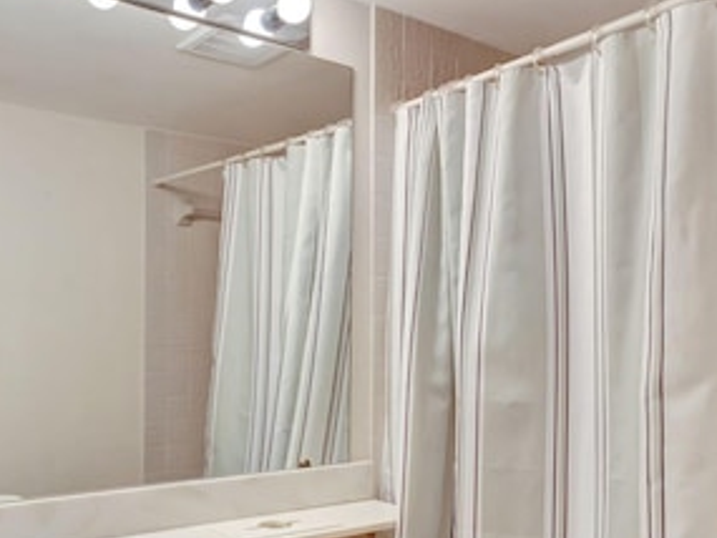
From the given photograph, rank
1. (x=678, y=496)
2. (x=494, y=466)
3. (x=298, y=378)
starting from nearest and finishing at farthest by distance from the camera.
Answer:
1. (x=678, y=496)
2. (x=494, y=466)
3. (x=298, y=378)

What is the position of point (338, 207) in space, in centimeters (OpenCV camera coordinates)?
(-7, -17, 211)

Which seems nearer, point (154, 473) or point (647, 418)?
point (647, 418)

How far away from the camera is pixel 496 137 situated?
173 centimetres

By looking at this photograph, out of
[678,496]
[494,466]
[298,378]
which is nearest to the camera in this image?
[678,496]

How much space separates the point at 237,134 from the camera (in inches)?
76.0

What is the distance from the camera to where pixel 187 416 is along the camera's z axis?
1.79 meters

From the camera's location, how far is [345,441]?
6.89 ft

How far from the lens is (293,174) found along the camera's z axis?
6.69 ft

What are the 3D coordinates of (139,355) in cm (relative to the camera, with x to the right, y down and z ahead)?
(-53, 21, 172)

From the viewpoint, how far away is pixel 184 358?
1798 mm

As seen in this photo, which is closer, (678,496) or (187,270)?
(678,496)

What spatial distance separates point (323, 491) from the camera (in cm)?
200

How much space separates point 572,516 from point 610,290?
1.61 feet

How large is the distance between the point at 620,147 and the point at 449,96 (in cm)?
51

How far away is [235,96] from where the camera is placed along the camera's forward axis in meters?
1.94

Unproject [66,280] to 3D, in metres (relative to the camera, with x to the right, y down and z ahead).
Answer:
(-0.67, 0.03, 1.61)

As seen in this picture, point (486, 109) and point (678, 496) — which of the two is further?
point (486, 109)

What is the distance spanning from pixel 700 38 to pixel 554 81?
1.12ft

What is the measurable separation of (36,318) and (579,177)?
1.23 metres

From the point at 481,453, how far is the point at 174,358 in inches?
30.3

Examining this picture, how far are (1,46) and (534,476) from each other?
1501mm

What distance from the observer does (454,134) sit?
73.7 inches
